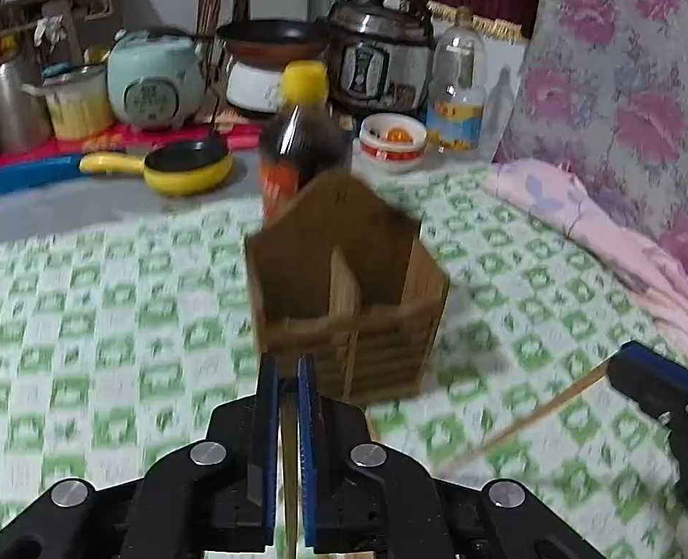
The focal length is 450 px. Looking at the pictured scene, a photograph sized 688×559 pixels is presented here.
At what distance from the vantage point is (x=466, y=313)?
1.610 ft

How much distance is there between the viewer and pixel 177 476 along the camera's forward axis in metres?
0.068

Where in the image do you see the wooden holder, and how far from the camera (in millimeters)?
(348, 299), 319 millimeters

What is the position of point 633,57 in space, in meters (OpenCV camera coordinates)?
(0.433, -0.307, 0.487)

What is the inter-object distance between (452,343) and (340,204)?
0.213 meters

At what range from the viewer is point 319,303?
0.371m

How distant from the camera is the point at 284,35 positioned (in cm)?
89.6

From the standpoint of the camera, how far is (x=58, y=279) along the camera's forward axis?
0.485 m

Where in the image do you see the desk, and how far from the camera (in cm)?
(69, 342), 40.8 cm

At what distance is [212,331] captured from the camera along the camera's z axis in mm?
447

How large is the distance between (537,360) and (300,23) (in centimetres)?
88.0

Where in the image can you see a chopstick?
[288,494]

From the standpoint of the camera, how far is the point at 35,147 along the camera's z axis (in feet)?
2.647

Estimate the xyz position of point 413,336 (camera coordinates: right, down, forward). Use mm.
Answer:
(56, 45, 353)

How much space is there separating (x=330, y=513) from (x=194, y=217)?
1.955ft

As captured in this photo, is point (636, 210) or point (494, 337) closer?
point (494, 337)

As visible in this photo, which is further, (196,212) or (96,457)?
(196,212)

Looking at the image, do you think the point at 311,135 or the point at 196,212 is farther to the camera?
the point at 196,212

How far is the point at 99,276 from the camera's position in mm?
496

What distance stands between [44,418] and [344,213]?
1.086ft
